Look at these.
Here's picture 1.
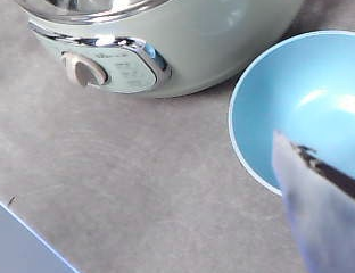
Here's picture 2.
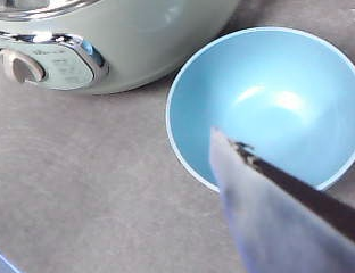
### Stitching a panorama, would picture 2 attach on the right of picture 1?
yes

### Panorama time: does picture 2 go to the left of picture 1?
no

